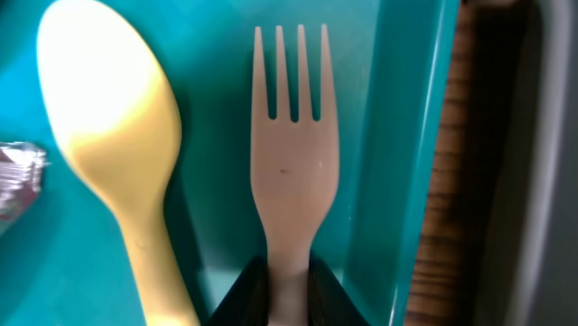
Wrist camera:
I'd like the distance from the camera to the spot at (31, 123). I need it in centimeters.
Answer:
9.1cm.
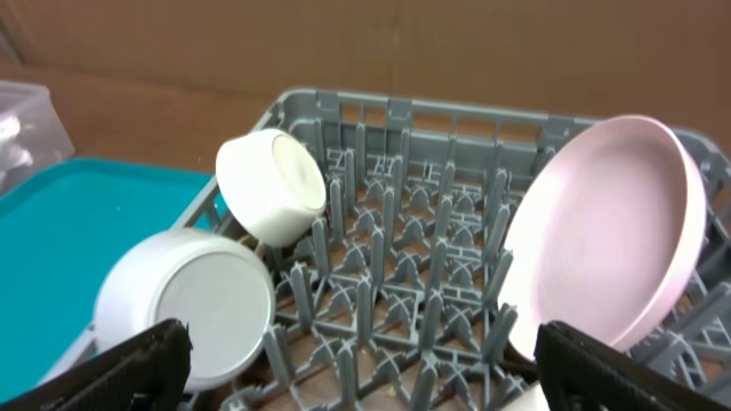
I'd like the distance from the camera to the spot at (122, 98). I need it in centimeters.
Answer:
68.3cm.
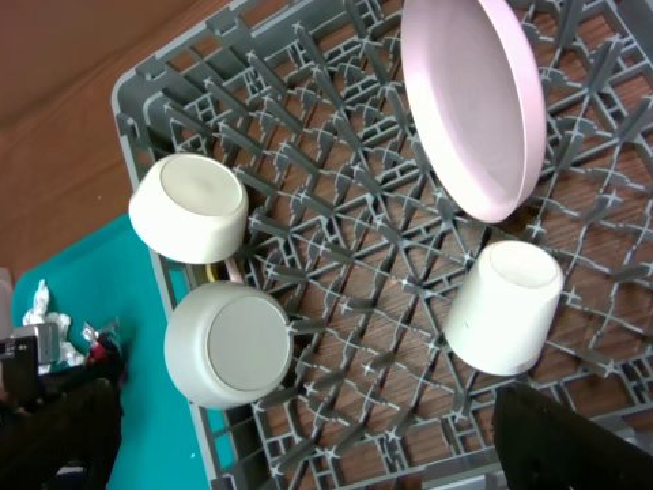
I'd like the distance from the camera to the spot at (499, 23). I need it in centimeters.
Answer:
24.0cm.
